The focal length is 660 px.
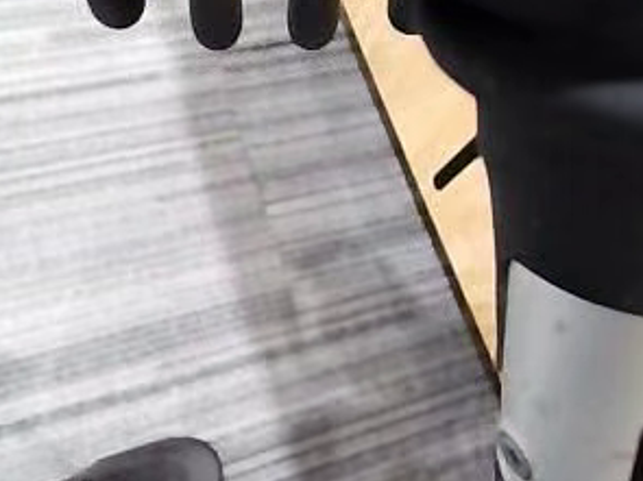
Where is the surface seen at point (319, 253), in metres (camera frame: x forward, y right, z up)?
(0.705, -0.003, -0.013)

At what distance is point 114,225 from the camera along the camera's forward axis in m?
0.650

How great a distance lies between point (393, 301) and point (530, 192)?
647 millimetres

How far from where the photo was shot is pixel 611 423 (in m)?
0.087

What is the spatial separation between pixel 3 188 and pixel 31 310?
124 mm

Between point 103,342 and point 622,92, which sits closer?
point 622,92

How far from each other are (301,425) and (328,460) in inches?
1.60

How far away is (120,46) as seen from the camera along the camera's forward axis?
0.705 metres

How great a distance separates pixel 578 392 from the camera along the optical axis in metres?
0.087

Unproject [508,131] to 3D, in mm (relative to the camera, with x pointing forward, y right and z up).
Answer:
(69, 19, 11)

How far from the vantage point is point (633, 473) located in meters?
0.092

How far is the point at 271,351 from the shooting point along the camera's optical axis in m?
0.661

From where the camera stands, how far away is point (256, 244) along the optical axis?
68.7 centimetres

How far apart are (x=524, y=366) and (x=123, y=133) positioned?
25.47 inches

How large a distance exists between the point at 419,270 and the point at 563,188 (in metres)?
0.671

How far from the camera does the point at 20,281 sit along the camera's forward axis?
2.000ft

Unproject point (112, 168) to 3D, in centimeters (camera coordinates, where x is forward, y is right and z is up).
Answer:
(66.5, -21.7, 7.5)

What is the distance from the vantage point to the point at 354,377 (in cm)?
67.9

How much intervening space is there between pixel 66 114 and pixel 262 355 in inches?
12.64

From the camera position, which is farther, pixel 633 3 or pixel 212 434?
pixel 212 434
